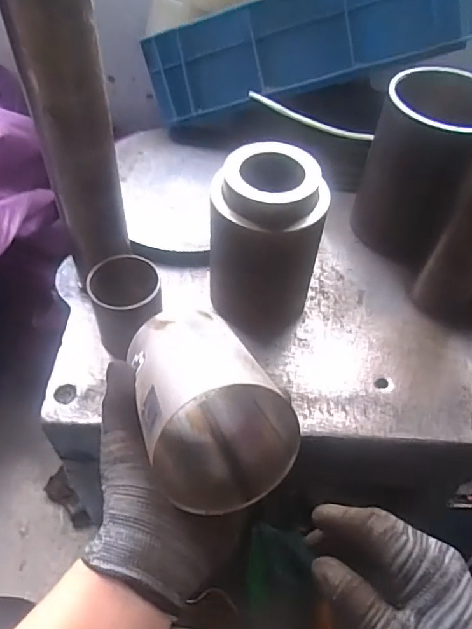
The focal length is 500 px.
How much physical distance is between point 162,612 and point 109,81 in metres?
0.971

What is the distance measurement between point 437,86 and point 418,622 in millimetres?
535

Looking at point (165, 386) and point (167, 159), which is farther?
point (167, 159)

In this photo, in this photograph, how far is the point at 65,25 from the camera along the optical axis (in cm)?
35.7

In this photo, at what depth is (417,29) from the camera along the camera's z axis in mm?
624

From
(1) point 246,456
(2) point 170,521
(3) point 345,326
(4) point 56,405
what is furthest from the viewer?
(3) point 345,326

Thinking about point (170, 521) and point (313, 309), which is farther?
point (313, 309)

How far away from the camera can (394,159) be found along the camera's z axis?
1.854 feet

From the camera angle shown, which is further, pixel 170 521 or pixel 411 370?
pixel 411 370

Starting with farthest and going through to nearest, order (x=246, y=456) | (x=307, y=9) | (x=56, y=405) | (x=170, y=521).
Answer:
1. (x=307, y=9)
2. (x=56, y=405)
3. (x=246, y=456)
4. (x=170, y=521)

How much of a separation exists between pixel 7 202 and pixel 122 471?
546 millimetres

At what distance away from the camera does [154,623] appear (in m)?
0.292

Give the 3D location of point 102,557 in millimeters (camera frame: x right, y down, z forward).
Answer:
(-79, 144, 294)

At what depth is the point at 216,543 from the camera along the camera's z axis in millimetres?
764

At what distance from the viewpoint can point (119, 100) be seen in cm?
101.8

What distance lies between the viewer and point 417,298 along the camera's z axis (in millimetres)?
585

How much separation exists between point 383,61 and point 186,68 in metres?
0.263

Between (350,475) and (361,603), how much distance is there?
1.501 feet

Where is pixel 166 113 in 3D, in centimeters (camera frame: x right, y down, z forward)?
(-10.2, -29.4, 72.5)

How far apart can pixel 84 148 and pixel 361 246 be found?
0.366 metres

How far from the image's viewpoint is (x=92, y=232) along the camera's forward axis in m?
0.504

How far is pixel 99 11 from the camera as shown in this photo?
889mm

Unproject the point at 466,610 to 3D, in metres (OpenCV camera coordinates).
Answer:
(0.137, 0.177, 0.296)
